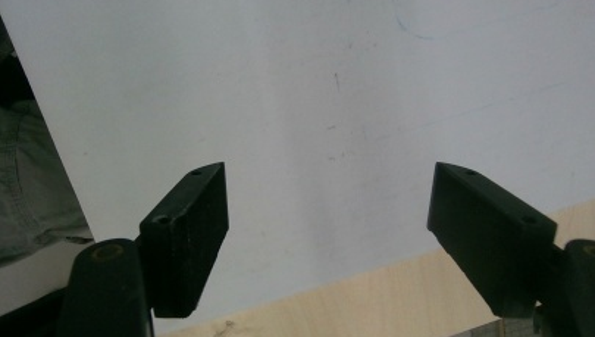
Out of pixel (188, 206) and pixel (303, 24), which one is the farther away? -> pixel (303, 24)
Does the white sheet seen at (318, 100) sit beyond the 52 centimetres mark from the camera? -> No
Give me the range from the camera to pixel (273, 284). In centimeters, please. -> 29.8
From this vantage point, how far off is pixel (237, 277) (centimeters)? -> 29.3
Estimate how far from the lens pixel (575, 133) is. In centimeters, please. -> 30.8
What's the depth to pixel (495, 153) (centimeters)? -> 30.2
